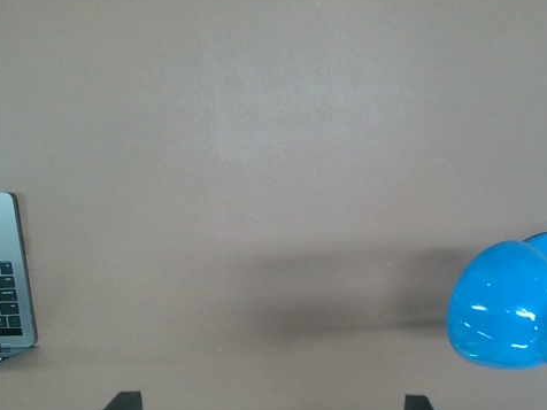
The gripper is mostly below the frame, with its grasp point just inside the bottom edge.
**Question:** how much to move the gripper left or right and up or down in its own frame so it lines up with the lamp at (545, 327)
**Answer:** right: 0.192m, down: 0.024m

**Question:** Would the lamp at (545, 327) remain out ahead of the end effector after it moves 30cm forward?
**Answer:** no

